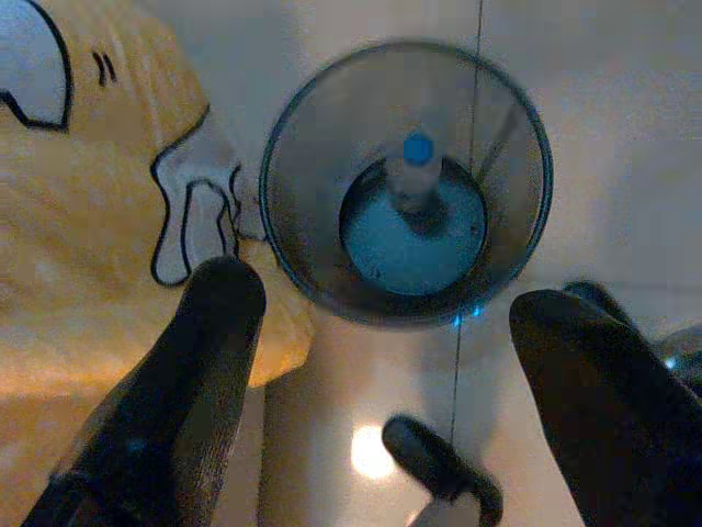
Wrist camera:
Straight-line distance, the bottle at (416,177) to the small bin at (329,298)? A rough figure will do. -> 15 cm
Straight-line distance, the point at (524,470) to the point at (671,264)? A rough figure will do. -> 33 cm
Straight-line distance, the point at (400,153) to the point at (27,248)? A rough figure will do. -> 31 cm
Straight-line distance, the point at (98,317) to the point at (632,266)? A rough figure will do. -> 60 cm
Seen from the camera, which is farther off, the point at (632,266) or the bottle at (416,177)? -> the point at (632,266)
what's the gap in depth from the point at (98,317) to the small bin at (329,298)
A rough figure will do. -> 15 cm
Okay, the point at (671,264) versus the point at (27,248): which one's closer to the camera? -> the point at (27,248)
